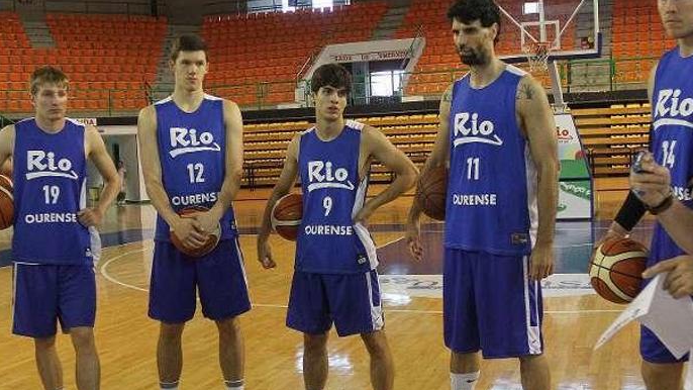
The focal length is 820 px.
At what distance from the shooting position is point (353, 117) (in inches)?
758

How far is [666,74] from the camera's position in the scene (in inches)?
109

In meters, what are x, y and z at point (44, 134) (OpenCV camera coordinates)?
(-1.45, -0.29, 4.00)

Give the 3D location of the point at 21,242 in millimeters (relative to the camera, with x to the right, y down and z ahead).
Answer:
(-1540, 228, 3935)

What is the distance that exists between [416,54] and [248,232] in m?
10.7

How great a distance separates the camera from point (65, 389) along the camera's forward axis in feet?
16.1

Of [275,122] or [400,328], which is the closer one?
[400,328]

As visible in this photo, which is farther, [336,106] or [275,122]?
[275,122]

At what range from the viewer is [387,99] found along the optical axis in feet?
63.7

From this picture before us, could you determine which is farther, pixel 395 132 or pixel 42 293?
pixel 395 132

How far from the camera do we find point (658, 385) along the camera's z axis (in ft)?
8.99

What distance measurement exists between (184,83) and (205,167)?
1.35 ft

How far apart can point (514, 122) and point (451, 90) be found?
0.39 metres

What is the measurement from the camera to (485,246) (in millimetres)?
3322

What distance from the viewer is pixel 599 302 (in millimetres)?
6724

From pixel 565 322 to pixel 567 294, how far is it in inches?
40.7

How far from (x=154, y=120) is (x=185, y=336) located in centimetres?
268

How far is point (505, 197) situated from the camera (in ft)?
10.9

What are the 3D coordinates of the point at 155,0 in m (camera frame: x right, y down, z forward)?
(-6.05, -6.14, 26.34)

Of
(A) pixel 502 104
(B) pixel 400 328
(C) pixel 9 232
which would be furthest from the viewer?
(C) pixel 9 232

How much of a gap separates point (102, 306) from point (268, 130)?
13.5 m

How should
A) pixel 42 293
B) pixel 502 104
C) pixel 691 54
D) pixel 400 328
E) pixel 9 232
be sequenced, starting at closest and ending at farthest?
pixel 691 54
pixel 502 104
pixel 42 293
pixel 400 328
pixel 9 232

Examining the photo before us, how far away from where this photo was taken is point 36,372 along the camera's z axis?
17.5ft
